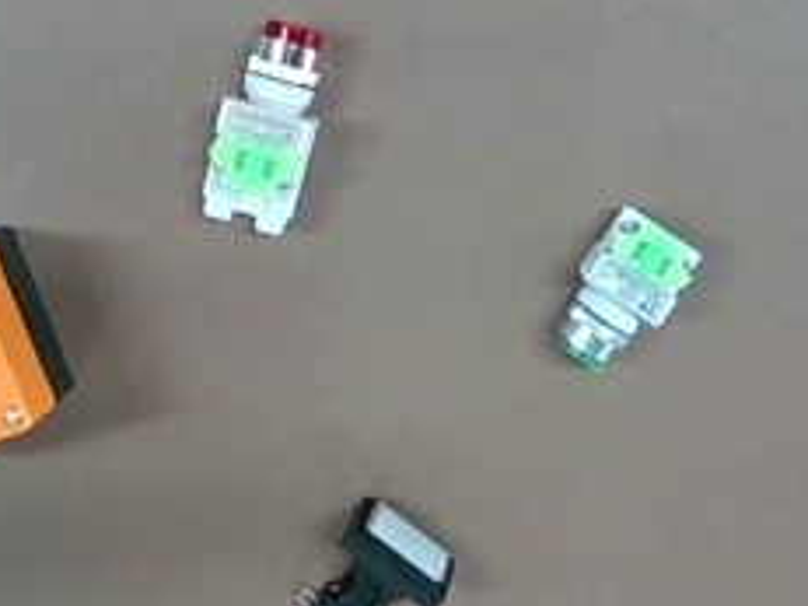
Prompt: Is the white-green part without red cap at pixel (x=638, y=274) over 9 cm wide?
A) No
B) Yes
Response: A

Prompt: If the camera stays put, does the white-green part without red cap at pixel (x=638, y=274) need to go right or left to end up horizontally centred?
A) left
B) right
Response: A

